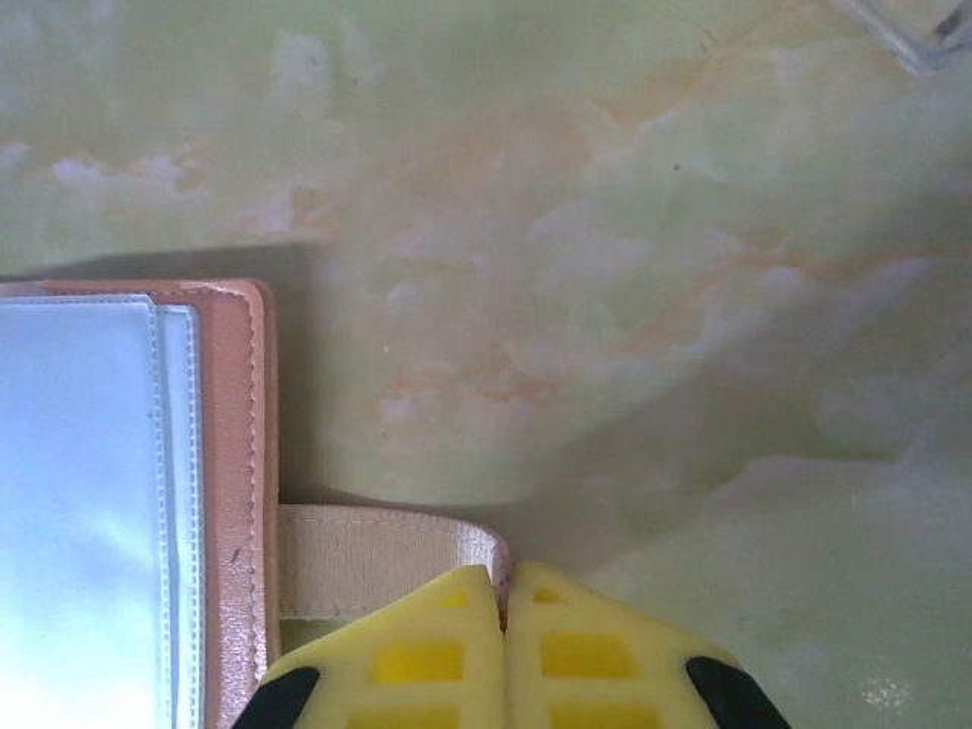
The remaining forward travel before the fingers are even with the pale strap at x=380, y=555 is 1.5 centimetres.
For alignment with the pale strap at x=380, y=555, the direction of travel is left.
